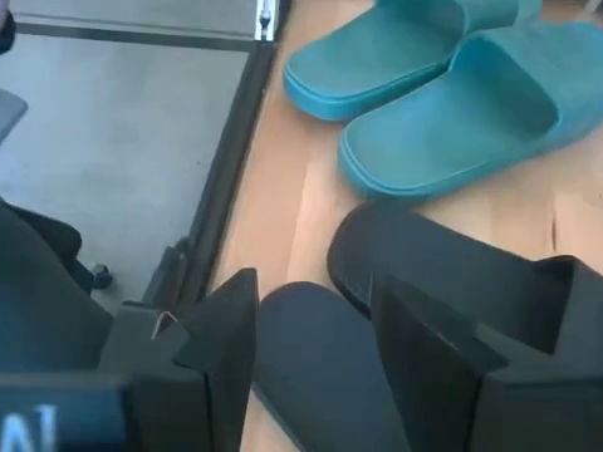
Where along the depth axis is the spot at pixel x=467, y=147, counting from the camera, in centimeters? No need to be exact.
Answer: 31 cm
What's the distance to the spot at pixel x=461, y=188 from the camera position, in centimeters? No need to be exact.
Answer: 32 cm
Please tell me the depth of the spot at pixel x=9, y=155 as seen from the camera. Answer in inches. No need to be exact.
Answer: 55 in
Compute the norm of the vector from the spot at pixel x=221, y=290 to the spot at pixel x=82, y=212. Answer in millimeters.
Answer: 1368 mm
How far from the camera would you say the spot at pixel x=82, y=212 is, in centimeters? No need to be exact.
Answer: 127 cm
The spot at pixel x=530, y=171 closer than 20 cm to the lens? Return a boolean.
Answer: false
